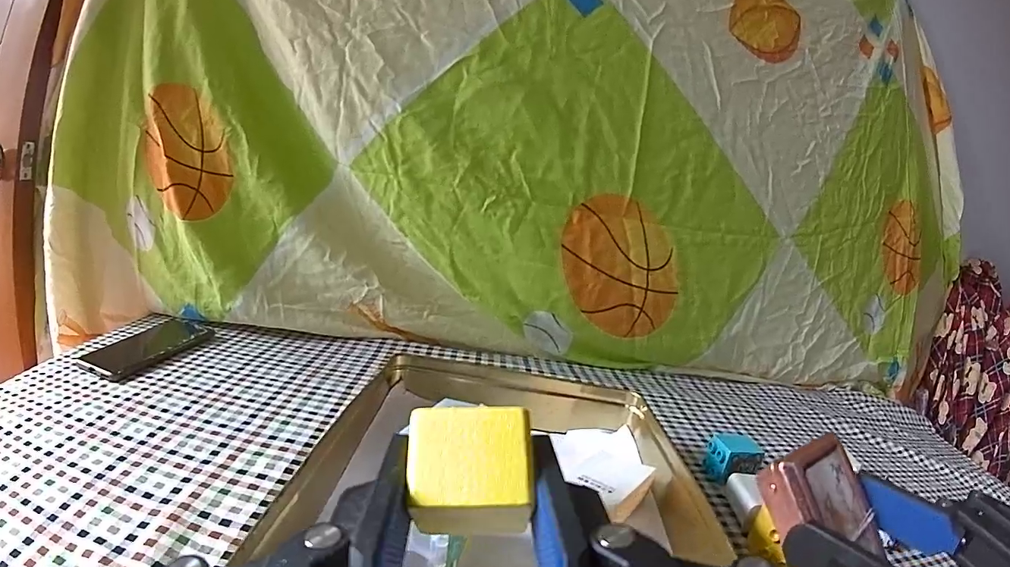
What's the grasp width for the yellow block located at (467, 458), in centimetres? Answer in a sentence. The span of the yellow block located at (467, 458) from edge to edge is 3 cm.
whats closer to the camera the gold tray located at (556, 403) or the yellow block located at (467, 458)
Answer in a sentence. For the gold tray located at (556, 403) versus the yellow block located at (467, 458), closer to the camera is the yellow block.
The gold tray located at (556, 403) is how far from the yellow block located at (467, 458), in centimetres? Answer in a sentence. The segment joining the yellow block located at (467, 458) and the gold tray located at (556, 403) has a length of 26 cm.
What is the distance between the camera and the phone located at (130, 355), in centimetres? Answer in a sentence. From the lens, the phone located at (130, 355) is about 36 cm away.
